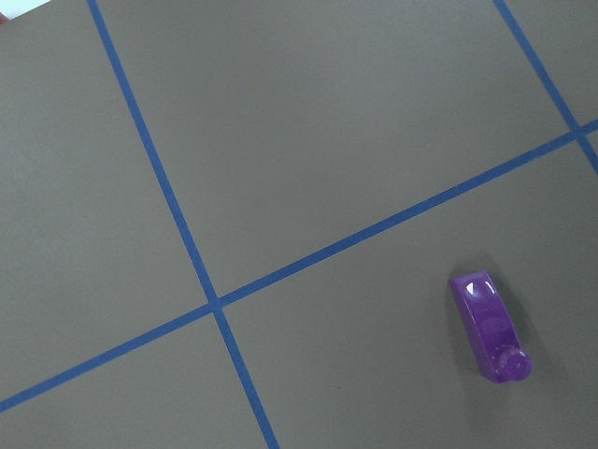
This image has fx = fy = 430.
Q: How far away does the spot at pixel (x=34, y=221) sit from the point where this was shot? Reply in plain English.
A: 45.9 cm.
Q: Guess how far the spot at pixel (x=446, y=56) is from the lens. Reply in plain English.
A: Maybe 45.4 cm.
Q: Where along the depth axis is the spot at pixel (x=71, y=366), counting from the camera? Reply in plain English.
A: Maybe 43.4 cm.
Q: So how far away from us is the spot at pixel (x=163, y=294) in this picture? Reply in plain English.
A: Somewhere near 43.8 cm.
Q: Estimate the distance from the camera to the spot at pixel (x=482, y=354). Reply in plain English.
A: Roughly 38.4 cm.
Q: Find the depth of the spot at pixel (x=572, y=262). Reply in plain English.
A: I'd estimate 41.5 cm.
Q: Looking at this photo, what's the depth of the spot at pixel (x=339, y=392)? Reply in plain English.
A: Depth: 41.3 cm.
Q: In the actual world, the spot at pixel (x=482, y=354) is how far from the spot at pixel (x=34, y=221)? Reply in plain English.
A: I get 46.4 cm.
